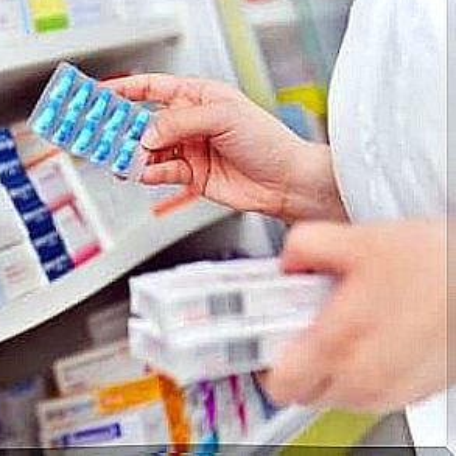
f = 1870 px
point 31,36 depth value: 1.6 m
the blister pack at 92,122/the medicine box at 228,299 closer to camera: The medicine box
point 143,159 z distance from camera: 1.4 m
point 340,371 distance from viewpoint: 1.0 m
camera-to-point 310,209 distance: 1.4 m
